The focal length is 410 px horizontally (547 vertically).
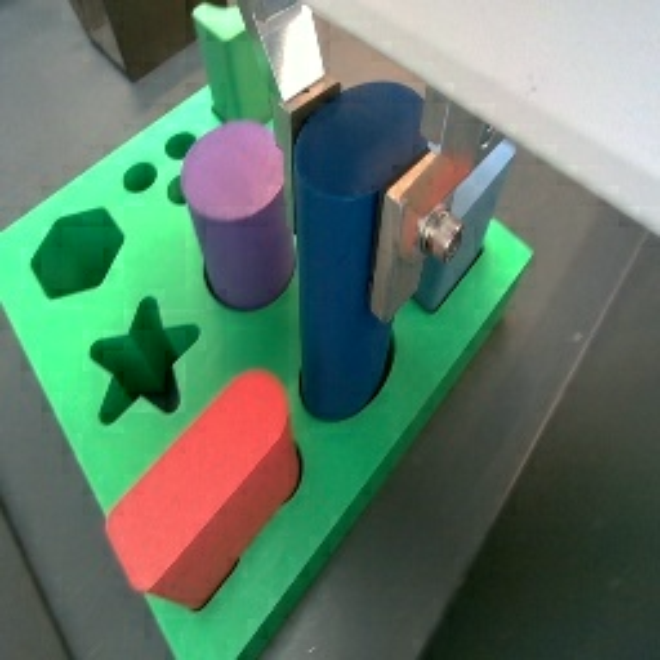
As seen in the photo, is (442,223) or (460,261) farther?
(460,261)

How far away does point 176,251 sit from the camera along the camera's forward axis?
233 millimetres

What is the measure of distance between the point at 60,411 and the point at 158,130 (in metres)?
0.157

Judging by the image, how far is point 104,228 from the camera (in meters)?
0.256

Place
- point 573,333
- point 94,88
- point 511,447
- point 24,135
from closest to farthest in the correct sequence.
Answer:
1. point 511,447
2. point 573,333
3. point 24,135
4. point 94,88

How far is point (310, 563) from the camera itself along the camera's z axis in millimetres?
175

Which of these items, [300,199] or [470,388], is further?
[470,388]

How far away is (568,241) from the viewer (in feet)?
0.980

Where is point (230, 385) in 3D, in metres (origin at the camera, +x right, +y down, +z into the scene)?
(-0.032, 0.014, 0.143)

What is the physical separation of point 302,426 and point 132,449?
0.079 meters

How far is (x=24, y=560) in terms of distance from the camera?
0.212m

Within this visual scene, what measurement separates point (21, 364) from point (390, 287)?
256mm

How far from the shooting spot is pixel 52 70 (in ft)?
1.275

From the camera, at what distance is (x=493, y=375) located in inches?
10.01

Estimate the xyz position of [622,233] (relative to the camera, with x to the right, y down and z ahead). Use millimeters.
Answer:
(227, -57, 302)

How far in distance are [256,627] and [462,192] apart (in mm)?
163

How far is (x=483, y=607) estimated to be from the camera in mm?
182

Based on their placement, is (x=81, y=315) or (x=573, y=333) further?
(x=573, y=333)

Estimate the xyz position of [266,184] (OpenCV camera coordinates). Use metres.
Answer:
(-0.025, -0.050, 0.182)

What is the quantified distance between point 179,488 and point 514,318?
0.758ft

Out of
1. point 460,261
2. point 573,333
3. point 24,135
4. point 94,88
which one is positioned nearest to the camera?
point 460,261

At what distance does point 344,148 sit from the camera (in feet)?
0.405

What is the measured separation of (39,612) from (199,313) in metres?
0.138
